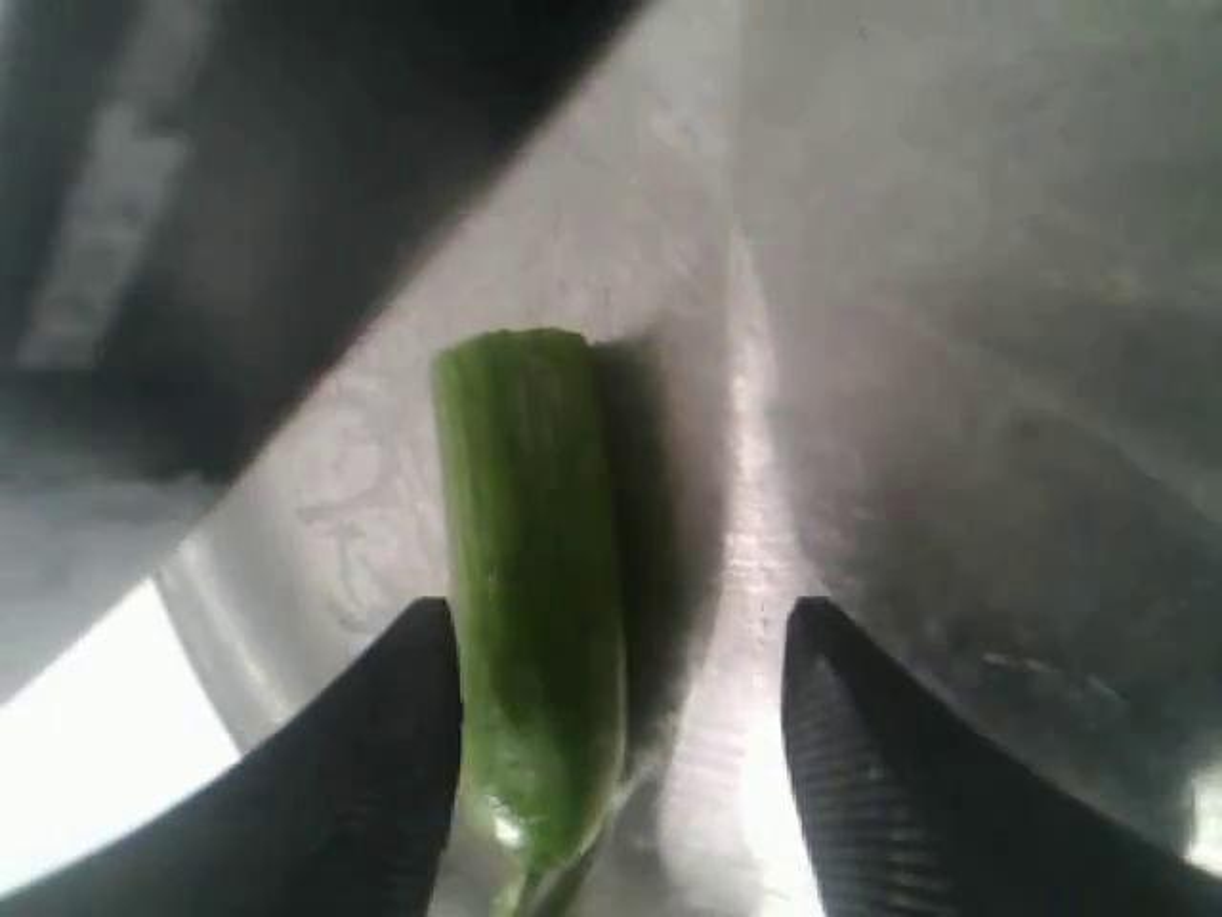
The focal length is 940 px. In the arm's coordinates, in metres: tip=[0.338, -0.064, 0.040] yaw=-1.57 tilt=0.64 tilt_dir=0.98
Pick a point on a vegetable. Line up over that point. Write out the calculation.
Vegetable: at (531, 633)
Going straight down, the gripper lands at: (713, 623)
Gap right in the image: about -0.015 m
Gap up in the image: about 0.002 m
Image right, in the arm's axes = (cos(yaw), sin(yaw)) = (cos(-1.57), sin(-1.57)) = (0.001, -1.000)
Image up, in the arm's axes = (-sin(yaw), cos(yaw)) = (1.000, 0.001)
Move = gap right * image right + gap up * image up = -0.015 * (0.001, -1.000) + 0.002 * (1.000, 0.001) = (0.002, 0.015) m
New position = tip + move = (0.338, -0.064) + (0.002, 0.015) = (0.340, -0.049) m
Distance to move = sqrt(0.002^2 + 0.015^2) = 0.015 m
Lined up before moving (within 0.02 m)? 0.015 < 0.02, so yes
